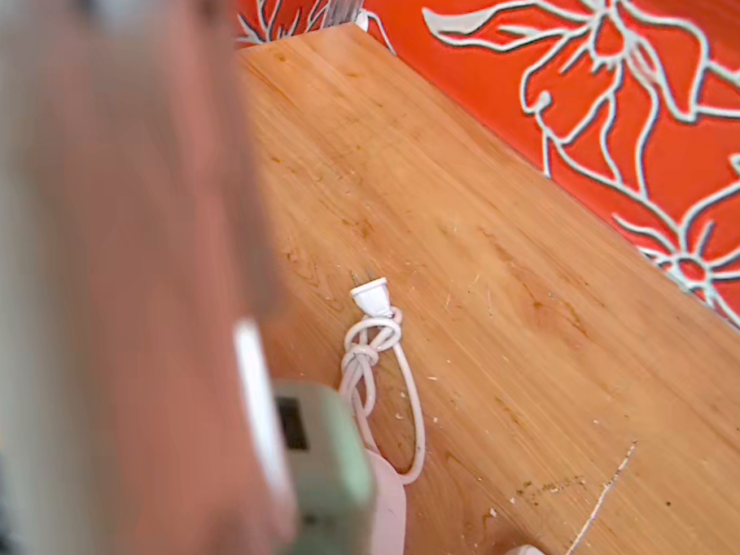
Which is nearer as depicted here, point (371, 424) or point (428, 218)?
point (371, 424)

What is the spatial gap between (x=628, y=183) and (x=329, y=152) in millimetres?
309

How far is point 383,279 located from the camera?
46.7cm

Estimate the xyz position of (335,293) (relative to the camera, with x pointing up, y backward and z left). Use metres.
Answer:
(-0.012, -0.479, 0.032)

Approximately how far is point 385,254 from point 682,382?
25.6cm

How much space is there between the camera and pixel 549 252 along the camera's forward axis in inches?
23.92

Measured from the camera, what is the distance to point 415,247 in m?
0.547

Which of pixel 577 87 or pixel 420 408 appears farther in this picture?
pixel 577 87

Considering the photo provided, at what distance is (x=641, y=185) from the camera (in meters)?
0.663

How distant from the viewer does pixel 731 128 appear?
0.600 m

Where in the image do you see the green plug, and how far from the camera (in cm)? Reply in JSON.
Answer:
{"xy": [320, 542], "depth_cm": 6.8}

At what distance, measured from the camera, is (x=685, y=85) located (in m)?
0.608

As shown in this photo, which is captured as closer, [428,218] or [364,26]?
[428,218]

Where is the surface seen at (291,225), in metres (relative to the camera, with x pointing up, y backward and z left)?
(0.046, -0.509, 0.075)

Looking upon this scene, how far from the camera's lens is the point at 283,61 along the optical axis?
2.205 feet

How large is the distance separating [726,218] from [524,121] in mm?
205

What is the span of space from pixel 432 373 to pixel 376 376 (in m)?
0.048

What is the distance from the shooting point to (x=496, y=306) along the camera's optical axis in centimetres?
53.7
